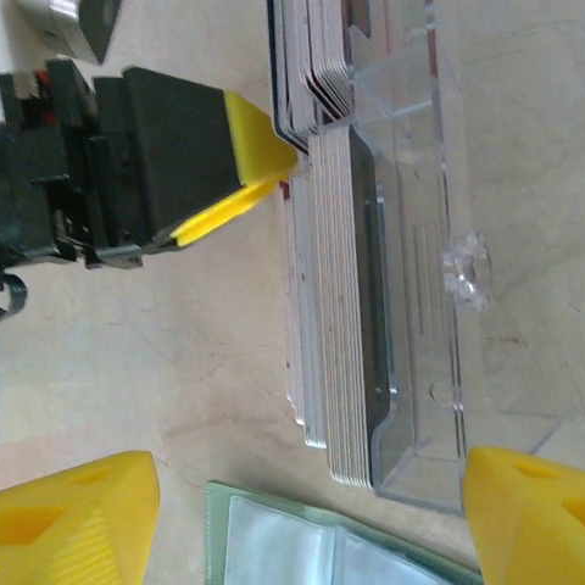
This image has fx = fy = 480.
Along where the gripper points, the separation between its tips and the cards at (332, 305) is 6.1 cm.
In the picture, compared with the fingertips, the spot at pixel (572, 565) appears lower.
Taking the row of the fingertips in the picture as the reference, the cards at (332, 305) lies above it.
